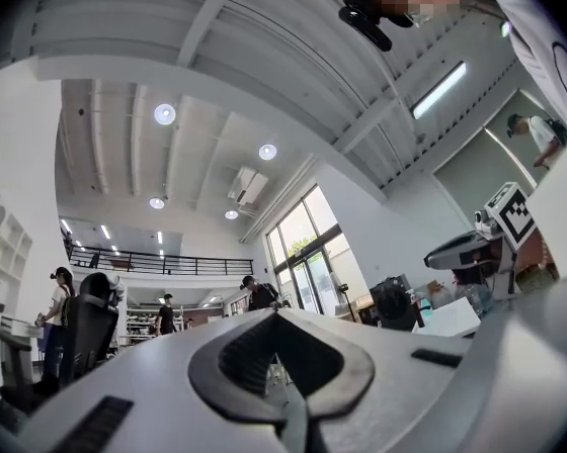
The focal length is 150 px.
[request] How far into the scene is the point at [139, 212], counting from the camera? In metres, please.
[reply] approximately 4.80 metres
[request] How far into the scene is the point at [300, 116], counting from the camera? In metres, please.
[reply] approximately 1.55 metres
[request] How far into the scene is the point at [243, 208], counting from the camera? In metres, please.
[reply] approximately 6.55 metres
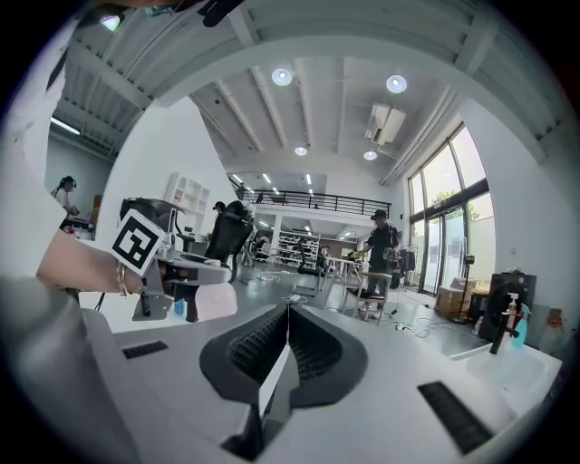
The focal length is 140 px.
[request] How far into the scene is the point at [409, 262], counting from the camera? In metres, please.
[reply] approximately 3.81 metres
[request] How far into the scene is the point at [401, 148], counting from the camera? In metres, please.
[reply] approximately 4.18 metres
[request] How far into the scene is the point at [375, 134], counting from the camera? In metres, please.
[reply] approximately 3.37 metres
